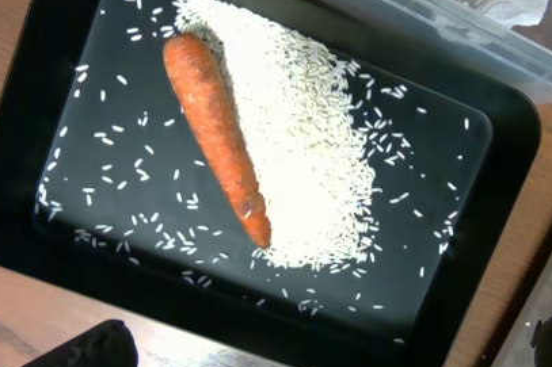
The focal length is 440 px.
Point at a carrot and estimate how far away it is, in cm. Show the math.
Position in the image: (190, 62)
Edges: (180, 37), (259, 246)
Span in the image = √((259 - 180)² + (246 - 37)²) = 223 px
Real span ≈ 12.7 cm
Depth = focal length × real span / span in the image = 440 × 12.7 / 223 = 25.1 cm
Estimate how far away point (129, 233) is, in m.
0.27
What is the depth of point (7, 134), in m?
0.23
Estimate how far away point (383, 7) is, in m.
0.22
